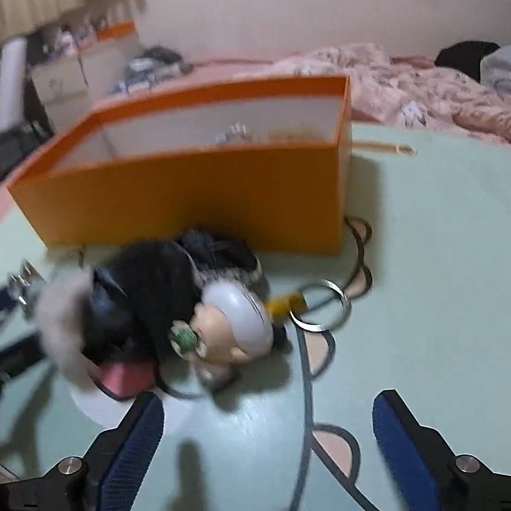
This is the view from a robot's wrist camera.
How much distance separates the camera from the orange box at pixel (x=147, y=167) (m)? 0.164 m
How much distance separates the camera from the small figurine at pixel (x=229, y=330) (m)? 0.133 m
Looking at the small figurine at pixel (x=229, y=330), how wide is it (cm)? 3.7 cm
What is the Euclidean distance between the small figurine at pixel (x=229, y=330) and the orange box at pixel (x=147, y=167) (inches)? 4.0 in
